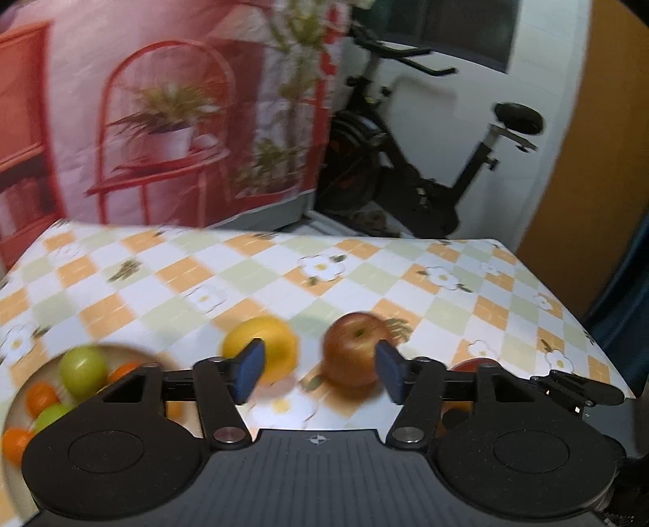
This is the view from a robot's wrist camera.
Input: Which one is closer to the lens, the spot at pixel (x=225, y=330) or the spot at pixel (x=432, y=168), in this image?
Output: spot at pixel (x=225, y=330)
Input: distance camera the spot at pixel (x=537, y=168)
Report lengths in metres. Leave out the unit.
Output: 1.007
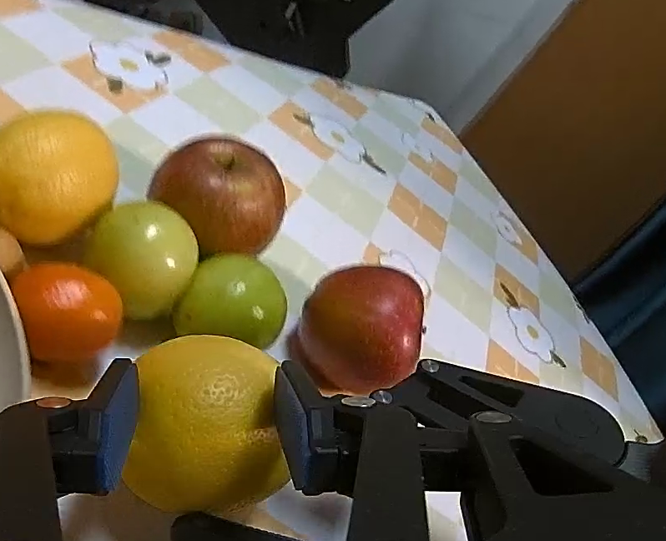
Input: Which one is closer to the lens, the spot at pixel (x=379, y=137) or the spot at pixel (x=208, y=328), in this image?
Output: spot at pixel (x=208, y=328)
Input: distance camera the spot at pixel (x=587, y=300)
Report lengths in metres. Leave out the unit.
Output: 1.017
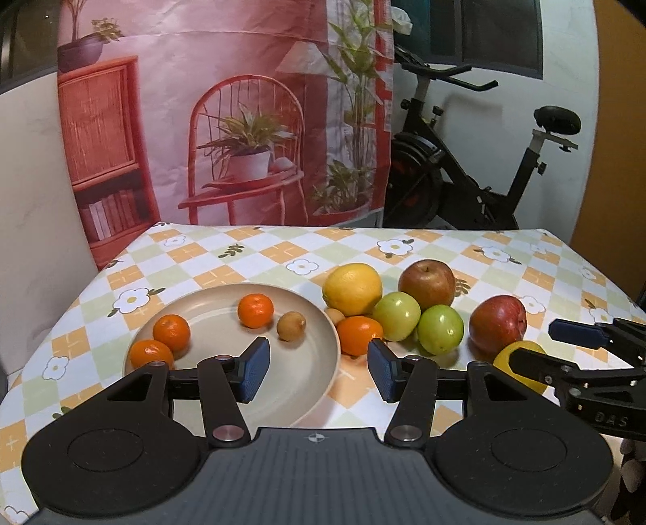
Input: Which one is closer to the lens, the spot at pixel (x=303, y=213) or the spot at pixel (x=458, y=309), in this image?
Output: spot at pixel (x=458, y=309)
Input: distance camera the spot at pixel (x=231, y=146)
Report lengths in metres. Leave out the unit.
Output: 0.800
